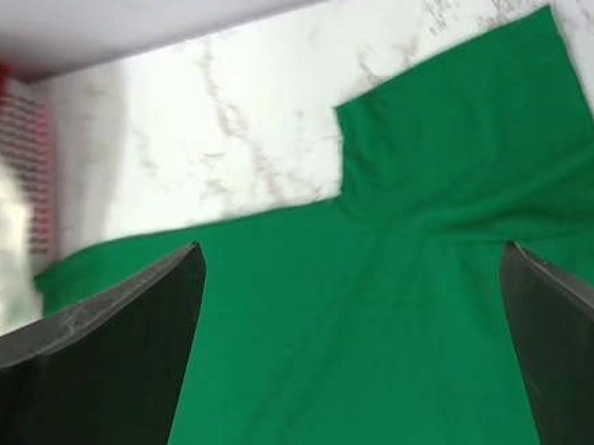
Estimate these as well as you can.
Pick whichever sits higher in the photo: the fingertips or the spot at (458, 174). The spot at (458, 174) is higher in the photo.
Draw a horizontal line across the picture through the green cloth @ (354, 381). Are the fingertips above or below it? The fingertips appear above the green cloth @ (354, 381) in the picture.
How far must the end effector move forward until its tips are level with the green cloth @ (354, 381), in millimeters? Roughly 58 millimeters ahead of the tips.
